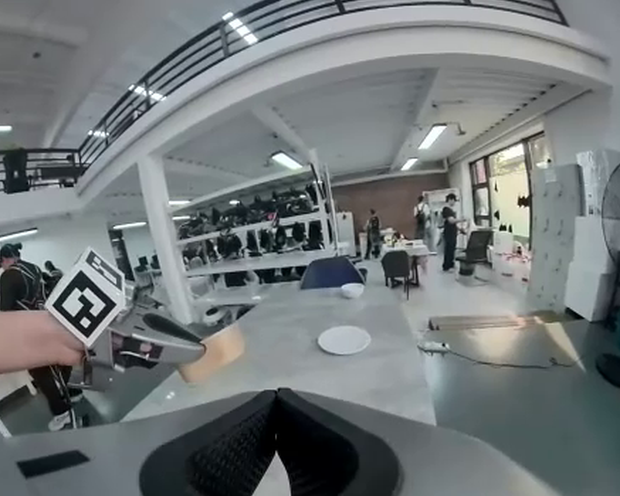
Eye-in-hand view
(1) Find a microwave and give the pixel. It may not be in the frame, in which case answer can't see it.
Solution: can't see it
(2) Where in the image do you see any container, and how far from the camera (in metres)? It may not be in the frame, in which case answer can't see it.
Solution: (x=214, y=350), 0.26 m
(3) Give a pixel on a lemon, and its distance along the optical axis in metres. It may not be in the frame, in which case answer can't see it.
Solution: can't see it
